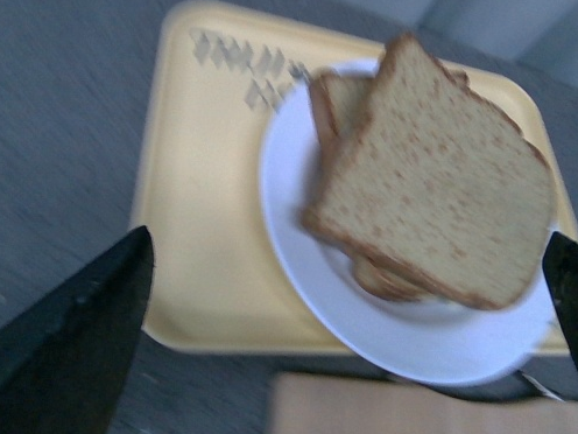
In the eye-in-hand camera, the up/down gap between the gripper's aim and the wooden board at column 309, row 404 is 0.142m down.
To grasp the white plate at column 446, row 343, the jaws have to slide right.
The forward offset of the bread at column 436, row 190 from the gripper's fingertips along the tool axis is 0.123m.
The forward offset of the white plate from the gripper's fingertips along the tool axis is 0.089m.
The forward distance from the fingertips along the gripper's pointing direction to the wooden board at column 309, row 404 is 0.054m.
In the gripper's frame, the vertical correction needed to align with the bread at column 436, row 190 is 0.067m down.
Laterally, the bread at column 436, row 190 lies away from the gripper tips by 0.060m right.
